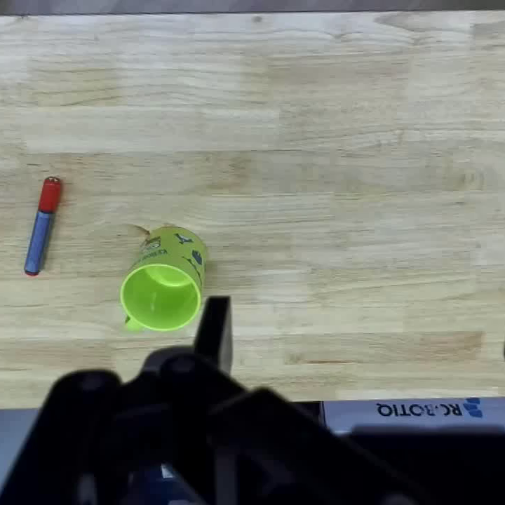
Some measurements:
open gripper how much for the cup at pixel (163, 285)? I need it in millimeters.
About 86 mm across.
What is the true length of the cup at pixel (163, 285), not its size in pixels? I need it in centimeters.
About 12.1 cm, I think.
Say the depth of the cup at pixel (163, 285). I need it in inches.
24.7 in, roughly.
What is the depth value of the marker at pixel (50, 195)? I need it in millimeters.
The camera is 577 mm from the marker at pixel (50, 195).
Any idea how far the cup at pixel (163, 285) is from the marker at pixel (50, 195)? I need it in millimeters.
~163 mm
